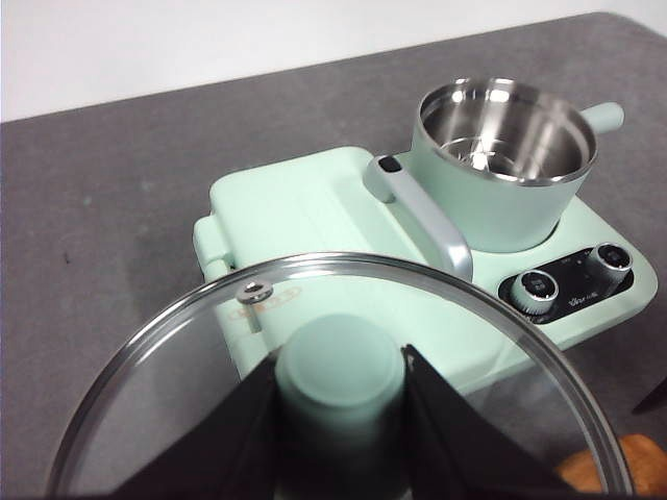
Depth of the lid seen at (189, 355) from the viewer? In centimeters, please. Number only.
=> 16.6
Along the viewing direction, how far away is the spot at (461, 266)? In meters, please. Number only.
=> 0.336
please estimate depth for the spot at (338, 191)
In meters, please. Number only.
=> 0.430
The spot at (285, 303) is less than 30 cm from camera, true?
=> yes
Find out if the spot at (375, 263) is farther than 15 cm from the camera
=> yes
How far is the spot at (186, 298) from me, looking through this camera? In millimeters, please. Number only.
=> 176
